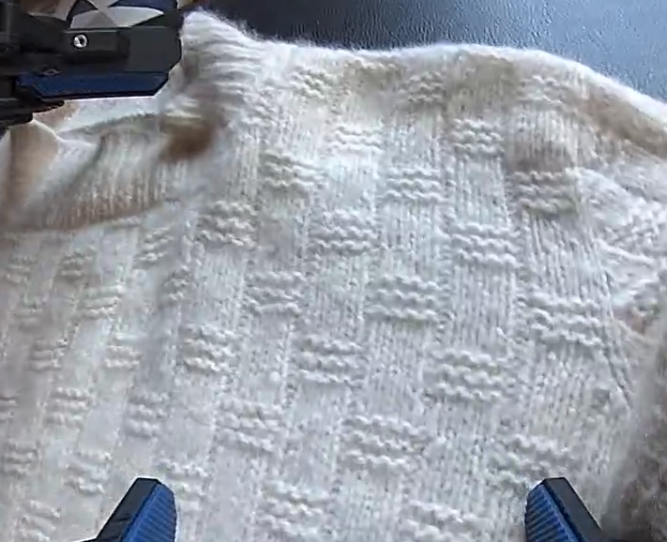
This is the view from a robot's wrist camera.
Q: How far from the camera would you say the surface at (158, 100) is? I need it in centimeters. Reply in plain English.
A: It's about 23.2 cm away.
Q: How far from the camera would you say the surface at (631, 110) is? I need it in centimeters. Reply in plain English.
A: It's about 15.4 cm away.
Q: How far from the camera would you say the surface at (568, 269) is? I need it in centimeters. Reply in plain English.
A: It's about 13.8 cm away.
Q: How far from the camera would you say the surface at (21, 518) is? I need it in centimeters. Reply in plain English.
A: It's about 15.3 cm away.
Q: How far from the camera would you say the surface at (22, 522) is? I need it in centimeters. Reply in plain English.
A: It's about 15.2 cm away.
Q: How far from the camera would you say the surface at (330, 195) is? I need it in centimeters. Reply in plain English.
A: It's about 17.6 cm away.
Q: How far back from the lens is the surface at (614, 80)? I need it in centimeters. Reply in plain English.
A: Around 17.7 cm.
